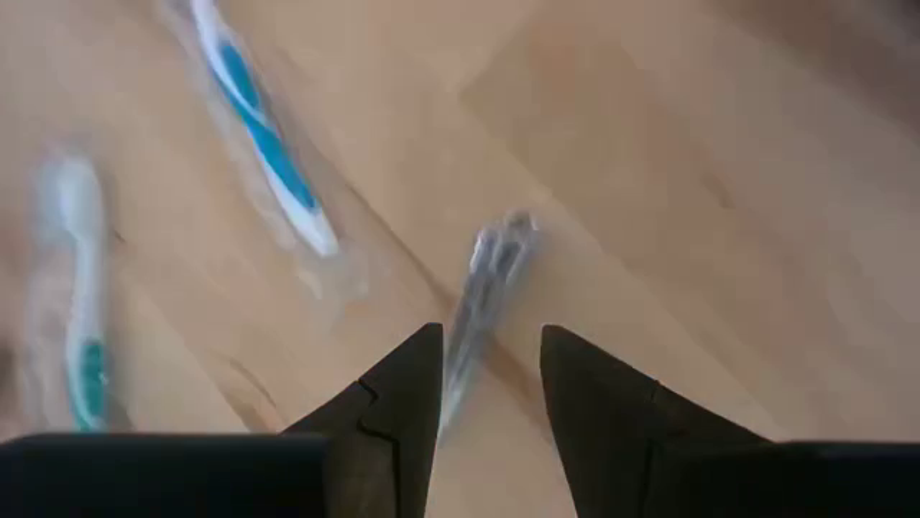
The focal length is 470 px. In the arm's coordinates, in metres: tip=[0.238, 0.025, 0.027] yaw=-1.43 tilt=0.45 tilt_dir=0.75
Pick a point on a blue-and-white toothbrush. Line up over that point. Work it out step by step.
Blue-and-white toothbrush: at (232, 72)
Spot straight below the gripper: (526, 322)
Error right in the picture ≈ -0.107 m
Error up in the picture ≈ 0.089 m
Picture right, in the arm's axes = (cos(yaw), sin(yaw)) = (cos(-1.43), sin(-1.43)) = (0.140, -0.990)
Picture up, in the arm's axes = (-sin(yaw), cos(yaw)) = (0.990, 0.140)
Move = error right × picture right + error up × picture up = -0.107 × (0.140, -0.990) + 0.089 × (0.990, 0.140) = (0.073, 0.118) m
Target = tip + move = (0.238, 0.025) + (0.073, 0.118) = (0.311, 0.143) m
Distance to move = √(0.073² + 0.118²) = 0.139 m
Lined up to begin with (within 0.02 m)? 0.139 ≥ 0.02, so no
